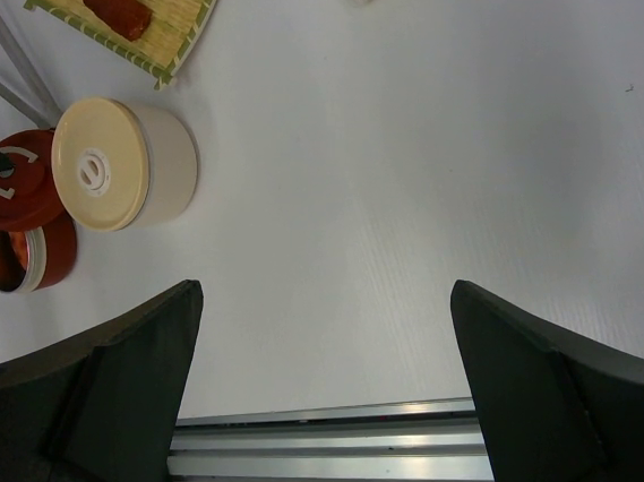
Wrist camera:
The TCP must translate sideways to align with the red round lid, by 32 cm to the left.
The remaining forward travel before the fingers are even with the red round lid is 24 cm.
